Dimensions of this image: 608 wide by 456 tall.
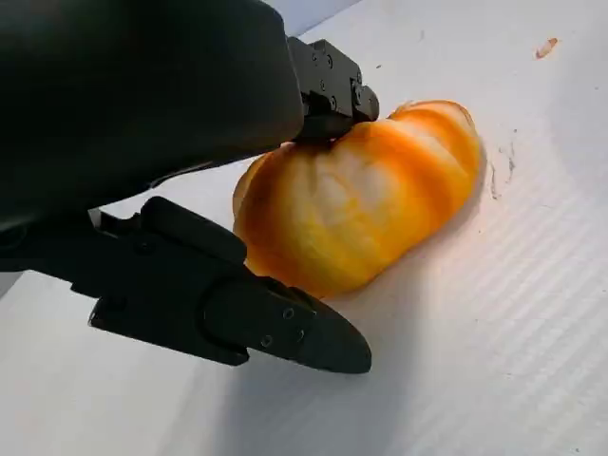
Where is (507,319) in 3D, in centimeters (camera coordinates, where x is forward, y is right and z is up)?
(11.1, 5.9, -2.7)

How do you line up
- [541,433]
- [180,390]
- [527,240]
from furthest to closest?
[180,390] > [527,240] > [541,433]

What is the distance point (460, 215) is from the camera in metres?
0.14

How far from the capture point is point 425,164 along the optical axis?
0.419 ft

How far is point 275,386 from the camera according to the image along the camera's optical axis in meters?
0.14

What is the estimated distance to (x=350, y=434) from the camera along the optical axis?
11.6 cm

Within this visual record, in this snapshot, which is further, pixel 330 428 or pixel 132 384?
pixel 132 384

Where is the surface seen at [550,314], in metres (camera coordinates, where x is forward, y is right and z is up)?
(0.105, 0.069, -0.024)

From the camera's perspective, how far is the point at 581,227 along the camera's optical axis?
116mm

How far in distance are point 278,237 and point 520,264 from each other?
3.13 inches

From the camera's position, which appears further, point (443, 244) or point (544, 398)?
point (443, 244)

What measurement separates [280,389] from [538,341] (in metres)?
0.09

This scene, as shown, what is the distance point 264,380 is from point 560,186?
130 millimetres

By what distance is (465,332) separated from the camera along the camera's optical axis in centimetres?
11.5

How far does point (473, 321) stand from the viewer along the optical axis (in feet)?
0.38

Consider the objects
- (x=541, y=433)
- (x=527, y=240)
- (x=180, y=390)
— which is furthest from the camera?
(x=180, y=390)

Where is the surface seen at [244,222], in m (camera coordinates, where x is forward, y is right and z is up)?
(0.138, -0.024, 0.002)

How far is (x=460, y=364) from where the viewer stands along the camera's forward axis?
0.361ft

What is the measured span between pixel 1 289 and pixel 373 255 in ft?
1.75

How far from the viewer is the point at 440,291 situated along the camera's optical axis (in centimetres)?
12.9

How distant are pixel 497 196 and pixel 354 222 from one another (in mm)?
58

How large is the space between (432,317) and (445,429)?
0.04 metres

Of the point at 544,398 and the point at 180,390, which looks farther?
the point at 180,390
